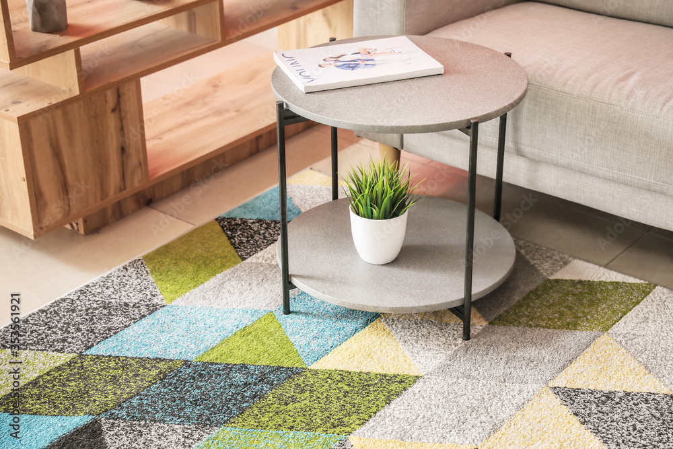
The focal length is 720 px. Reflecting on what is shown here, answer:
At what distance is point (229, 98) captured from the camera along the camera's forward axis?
2.28m

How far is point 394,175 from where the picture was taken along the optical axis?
56.1 inches

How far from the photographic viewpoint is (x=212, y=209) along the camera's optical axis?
1929 millimetres

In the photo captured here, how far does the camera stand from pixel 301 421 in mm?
1238

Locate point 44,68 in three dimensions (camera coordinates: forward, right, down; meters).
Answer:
(1.64, -0.67, -0.36)

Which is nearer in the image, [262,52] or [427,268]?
[427,268]

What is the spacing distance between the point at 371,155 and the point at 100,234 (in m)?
0.84

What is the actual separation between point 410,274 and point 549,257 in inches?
16.4

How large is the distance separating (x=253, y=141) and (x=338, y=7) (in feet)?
1.71

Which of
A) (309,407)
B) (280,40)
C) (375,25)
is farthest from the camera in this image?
(280,40)

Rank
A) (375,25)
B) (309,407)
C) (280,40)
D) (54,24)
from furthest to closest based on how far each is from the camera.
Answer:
(280,40)
(375,25)
(54,24)
(309,407)

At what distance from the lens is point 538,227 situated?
1821 millimetres

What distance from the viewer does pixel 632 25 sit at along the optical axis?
187cm

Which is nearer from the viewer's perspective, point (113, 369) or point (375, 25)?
point (113, 369)

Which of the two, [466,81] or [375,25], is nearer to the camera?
[466,81]

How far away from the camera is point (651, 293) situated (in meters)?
1.56

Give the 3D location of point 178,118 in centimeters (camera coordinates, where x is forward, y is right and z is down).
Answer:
(214, -47, -32)

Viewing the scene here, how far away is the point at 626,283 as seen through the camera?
5.25ft

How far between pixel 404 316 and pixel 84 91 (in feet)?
2.84

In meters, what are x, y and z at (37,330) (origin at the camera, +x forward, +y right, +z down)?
(1.46, -0.61, 0.22)

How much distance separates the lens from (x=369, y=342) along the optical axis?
1426 millimetres

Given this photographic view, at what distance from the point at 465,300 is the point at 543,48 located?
0.67 meters

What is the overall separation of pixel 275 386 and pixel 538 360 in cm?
50
